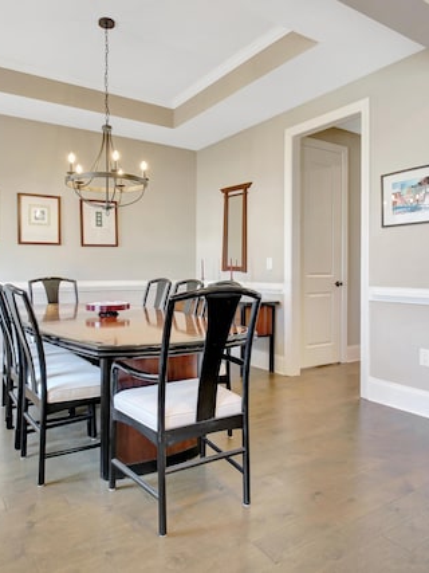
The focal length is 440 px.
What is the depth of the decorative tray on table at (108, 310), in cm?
305.1
